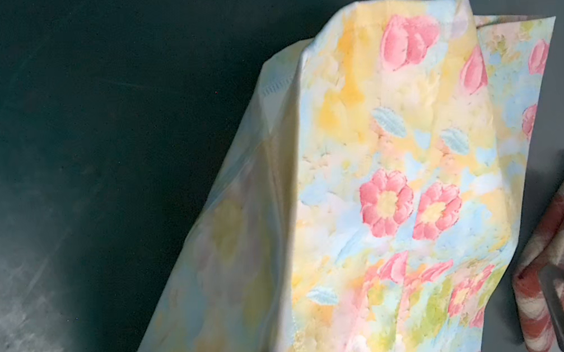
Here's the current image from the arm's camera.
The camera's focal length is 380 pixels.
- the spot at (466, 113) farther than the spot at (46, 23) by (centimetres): 9.0
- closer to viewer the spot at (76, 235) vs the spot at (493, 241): spot at (76, 235)
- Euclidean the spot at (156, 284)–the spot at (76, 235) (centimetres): 4.4
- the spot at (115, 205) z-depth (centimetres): 15.3
